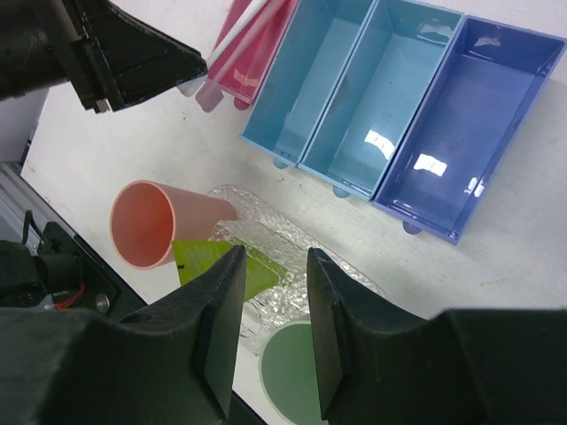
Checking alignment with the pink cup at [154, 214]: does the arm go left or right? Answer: Going by the photo, left.
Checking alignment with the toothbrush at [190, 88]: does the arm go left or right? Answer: Going by the photo, left.
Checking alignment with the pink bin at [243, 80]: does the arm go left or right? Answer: Going by the photo, left.
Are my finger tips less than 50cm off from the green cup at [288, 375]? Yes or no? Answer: Yes.
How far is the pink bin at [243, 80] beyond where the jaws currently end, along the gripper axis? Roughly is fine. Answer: 32cm forward.
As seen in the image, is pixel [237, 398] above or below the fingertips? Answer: In the image, pixel [237, 398] is below the fingertips.
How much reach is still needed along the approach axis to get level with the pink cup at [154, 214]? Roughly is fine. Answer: 17cm more.
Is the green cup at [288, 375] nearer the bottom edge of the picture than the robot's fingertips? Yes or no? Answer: Yes.
